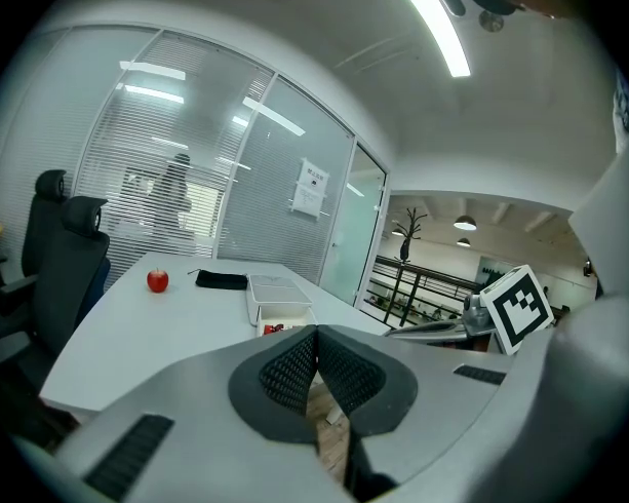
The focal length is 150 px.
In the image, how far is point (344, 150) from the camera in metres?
1.514

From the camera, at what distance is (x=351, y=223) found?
191.1 centimetres

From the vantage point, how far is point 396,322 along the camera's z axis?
1.993 m

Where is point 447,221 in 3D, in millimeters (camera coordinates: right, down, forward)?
(3047, -686, 2874)

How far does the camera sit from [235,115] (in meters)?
0.799

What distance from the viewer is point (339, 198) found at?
1.607m

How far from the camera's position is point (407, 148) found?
2205 mm

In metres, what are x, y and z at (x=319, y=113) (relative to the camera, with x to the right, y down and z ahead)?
(0.053, -1.348, 1.211)

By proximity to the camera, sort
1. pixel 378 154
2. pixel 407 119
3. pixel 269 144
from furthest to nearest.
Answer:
pixel 407 119
pixel 378 154
pixel 269 144

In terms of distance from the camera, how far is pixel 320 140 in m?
1.295

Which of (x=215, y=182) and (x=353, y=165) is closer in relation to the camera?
(x=215, y=182)

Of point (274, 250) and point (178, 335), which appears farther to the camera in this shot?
point (274, 250)

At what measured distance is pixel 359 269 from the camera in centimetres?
225.8

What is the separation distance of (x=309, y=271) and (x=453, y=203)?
3389 mm

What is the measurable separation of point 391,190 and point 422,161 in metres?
0.727

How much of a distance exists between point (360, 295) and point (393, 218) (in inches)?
85.43

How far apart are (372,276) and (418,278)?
2.813 feet

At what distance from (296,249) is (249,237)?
44.1 centimetres

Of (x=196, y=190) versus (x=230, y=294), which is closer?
(x=230, y=294)

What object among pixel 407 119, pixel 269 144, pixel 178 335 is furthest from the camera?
pixel 407 119

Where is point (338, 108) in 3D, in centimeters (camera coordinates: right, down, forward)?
(26.3, -157.4, 132.8)

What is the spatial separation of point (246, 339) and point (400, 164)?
3.071m

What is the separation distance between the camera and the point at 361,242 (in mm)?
2150
